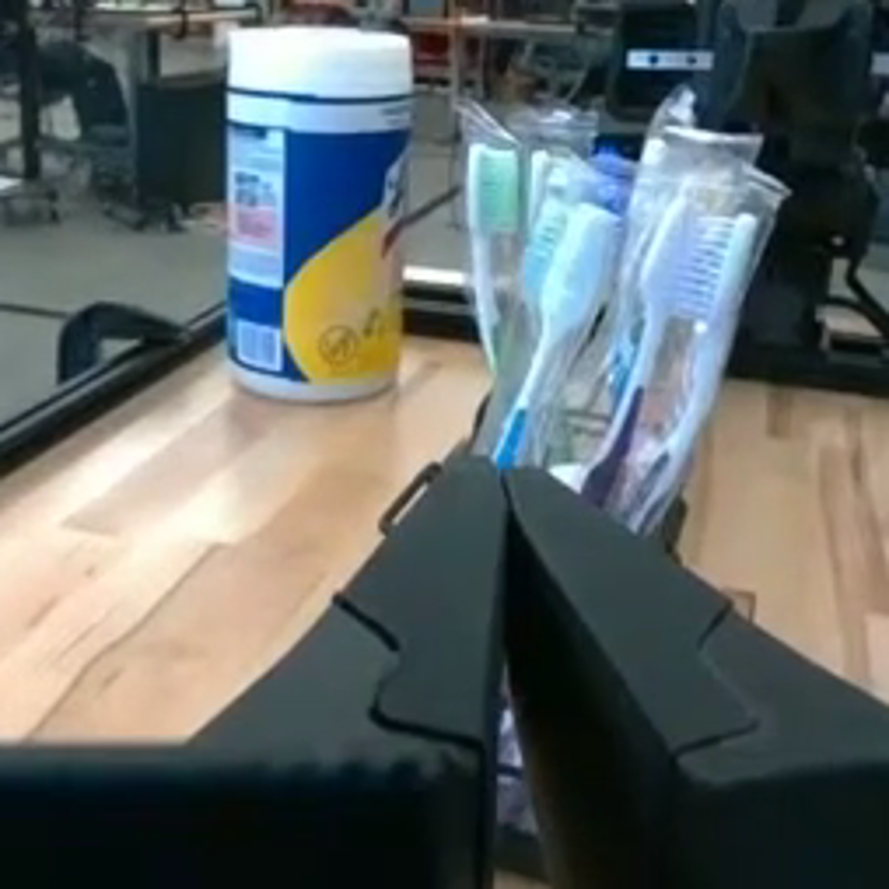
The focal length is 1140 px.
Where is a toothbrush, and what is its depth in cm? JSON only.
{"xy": [575, 271], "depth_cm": 32.2}
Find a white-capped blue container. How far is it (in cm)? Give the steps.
Location: (320, 78)
Edges: (320, 29), (320, 400)
Size in pixels = 400 − 29 = 371 px
Real size ≈ 23.4 cm
Depth = focal length × real size ÷ size in pixels = 1140 × 23.4 ÷ 371 = 71.9 cm
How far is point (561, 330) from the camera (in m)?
0.33
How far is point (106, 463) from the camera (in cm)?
64.3
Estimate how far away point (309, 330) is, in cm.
72.7
